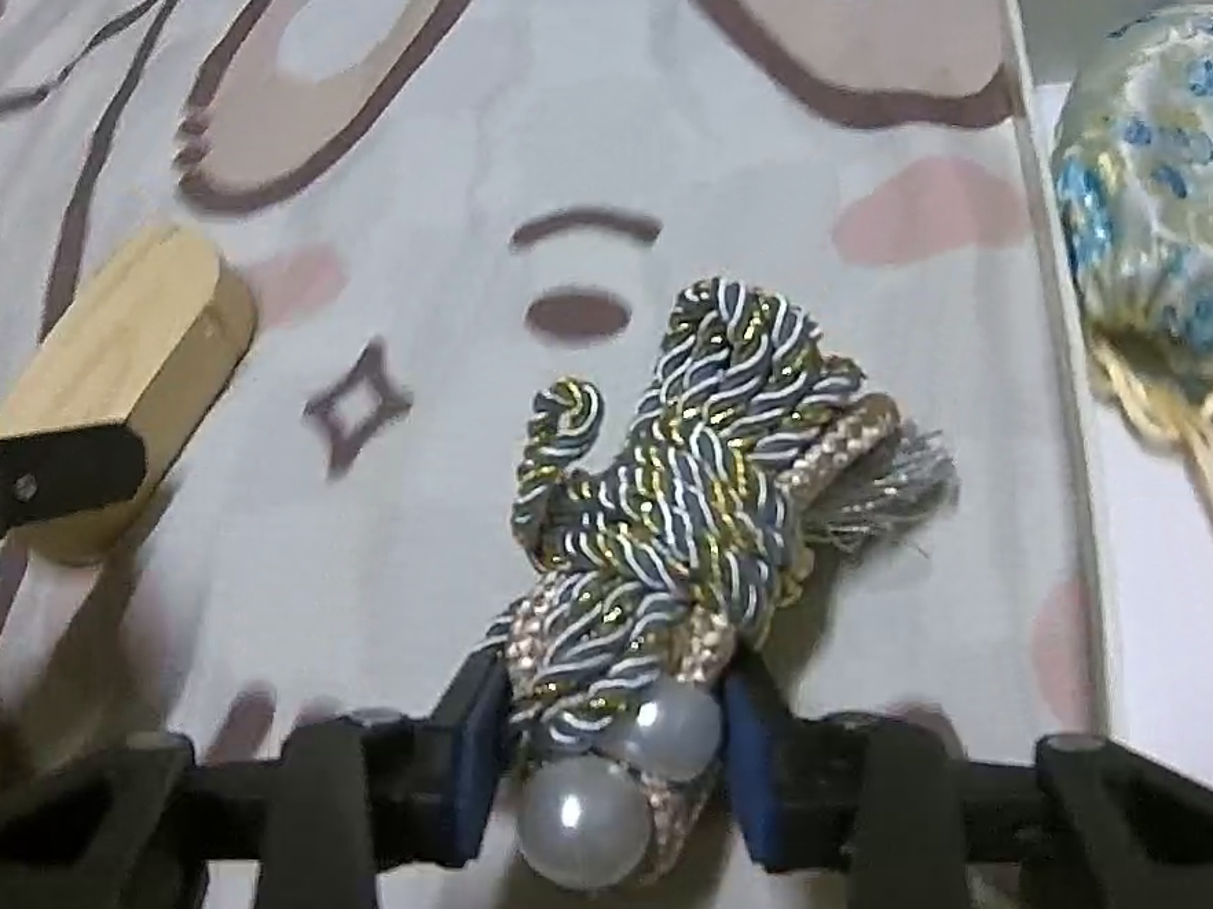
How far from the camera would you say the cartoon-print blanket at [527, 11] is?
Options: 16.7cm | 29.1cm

29.1cm

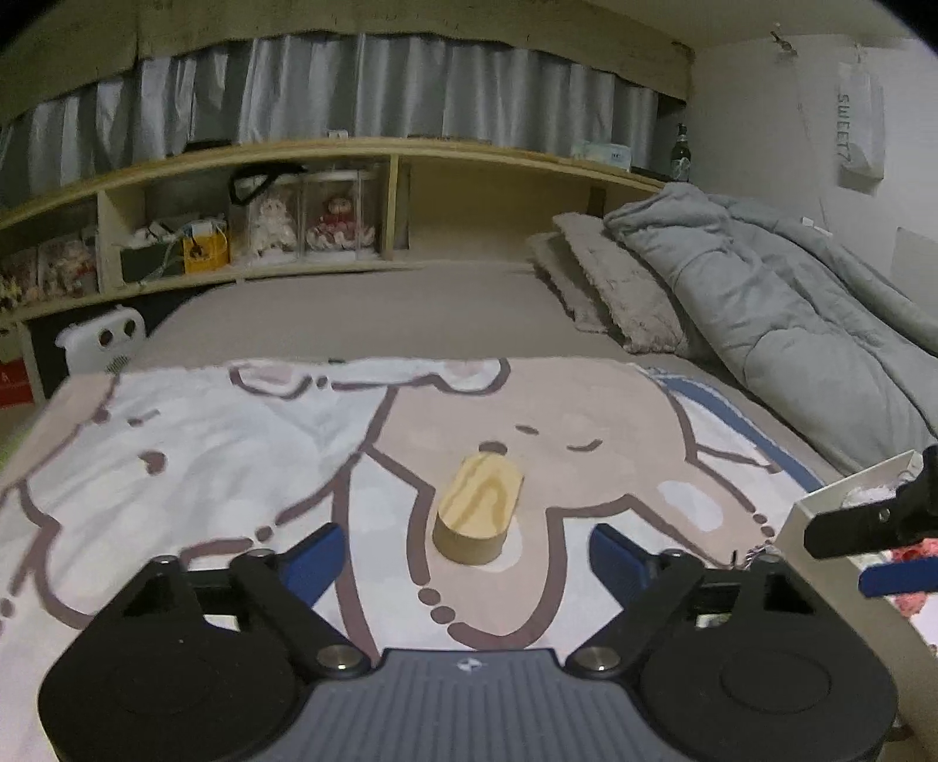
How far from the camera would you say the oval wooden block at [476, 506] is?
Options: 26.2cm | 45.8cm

26.2cm

